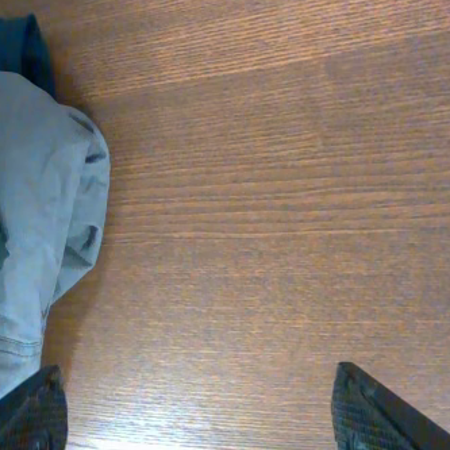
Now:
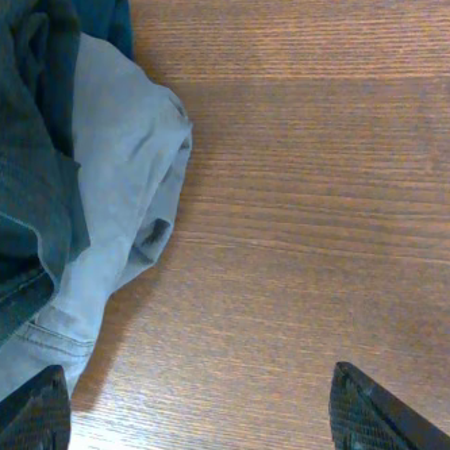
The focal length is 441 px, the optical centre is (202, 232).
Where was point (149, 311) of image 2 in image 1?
[96, 311]
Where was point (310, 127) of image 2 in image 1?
[210, 123]
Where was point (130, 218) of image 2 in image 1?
[49, 226]
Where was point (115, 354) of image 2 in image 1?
[73, 354]
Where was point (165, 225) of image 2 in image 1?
[95, 229]
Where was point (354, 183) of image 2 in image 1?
[256, 168]
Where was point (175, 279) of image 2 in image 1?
[114, 278]
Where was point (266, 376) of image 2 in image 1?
[204, 359]
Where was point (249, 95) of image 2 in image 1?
[155, 101]
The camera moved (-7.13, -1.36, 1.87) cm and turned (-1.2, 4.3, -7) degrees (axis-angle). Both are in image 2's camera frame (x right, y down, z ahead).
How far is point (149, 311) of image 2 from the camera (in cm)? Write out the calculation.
Same point in image 1: (96, 311)
Lens distortion: small
Without the rotation = (96, 311) rotated by (1.2, -4.3, 7) degrees = (52, 287)
Parallax in x = 52 - 149 = -97 px
Pixels from centre = 52 - 202 = -150 px
Depth = (focal length * move right - pixels from centre * move ahead) / parallax = (441 * (-7.13) - (-150) * 1.87) / (-97) = (-3144.33 - (-280.5)) / (-97) = -2863.83 / (-97) = 29.5 cm
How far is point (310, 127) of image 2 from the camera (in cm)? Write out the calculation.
Same point in image 1: (210, 123)
Lens distortion: small
Without the rotation = (210, 123) rotated by (1.2, -4.3, 7) degrees = (191, 113)
Parallax in x = 191 - 310 = -119 px
Pixels from centre = 191 - 202 = -11 px
Depth = (focal length * move right - pixels from centre * move ahead) / parallax = (441 * (-7.13) - (-11) * 1.87) / (-119) = (-3144.33 - (-20.57)) / (-119) = -3123.76 / (-119) = 26.3 cm
